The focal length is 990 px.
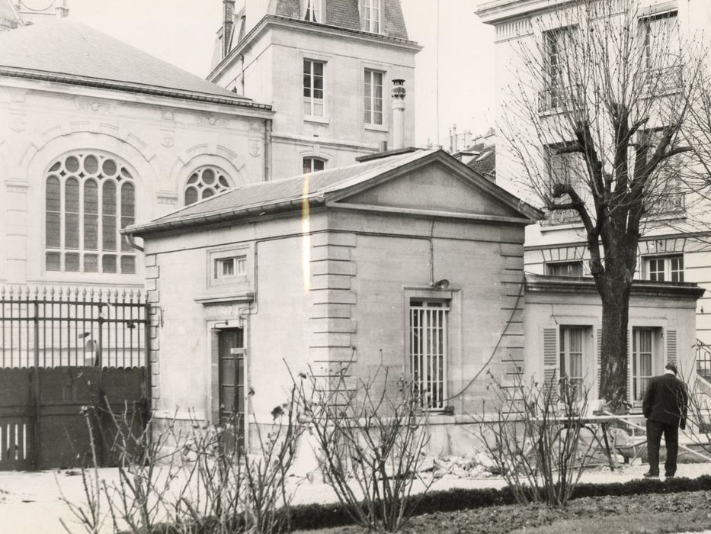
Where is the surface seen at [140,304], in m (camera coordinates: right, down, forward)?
(-4.55, 0.80, 20.85)

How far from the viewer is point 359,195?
58.4 feet

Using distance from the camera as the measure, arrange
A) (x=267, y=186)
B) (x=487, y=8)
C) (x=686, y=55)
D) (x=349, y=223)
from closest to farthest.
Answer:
1. (x=349, y=223)
2. (x=267, y=186)
3. (x=686, y=55)
4. (x=487, y=8)

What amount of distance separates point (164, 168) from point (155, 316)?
541 inches

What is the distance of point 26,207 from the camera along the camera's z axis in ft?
103

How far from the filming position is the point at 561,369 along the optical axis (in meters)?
22.1

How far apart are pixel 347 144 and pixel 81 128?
11198 mm

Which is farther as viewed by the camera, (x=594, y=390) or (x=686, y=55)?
(x=686, y=55)

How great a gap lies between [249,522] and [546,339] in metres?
13.0

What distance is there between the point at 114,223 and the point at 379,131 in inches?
497

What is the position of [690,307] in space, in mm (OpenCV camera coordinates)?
(8373, 1001, 24685)

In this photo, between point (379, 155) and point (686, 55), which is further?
point (686, 55)

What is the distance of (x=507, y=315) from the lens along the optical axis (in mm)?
19849

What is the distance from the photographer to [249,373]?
1876 centimetres

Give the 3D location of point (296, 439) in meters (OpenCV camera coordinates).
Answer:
(-0.60, 1.76, 10.07)

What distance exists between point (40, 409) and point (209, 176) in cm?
1797

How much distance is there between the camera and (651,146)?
833 inches

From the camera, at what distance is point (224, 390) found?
19855 mm

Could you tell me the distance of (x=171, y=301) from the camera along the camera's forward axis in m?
20.9

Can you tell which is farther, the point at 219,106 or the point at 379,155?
the point at 219,106

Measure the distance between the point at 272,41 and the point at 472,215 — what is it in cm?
2139

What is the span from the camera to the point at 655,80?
23214 millimetres

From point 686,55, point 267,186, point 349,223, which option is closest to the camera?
point 349,223
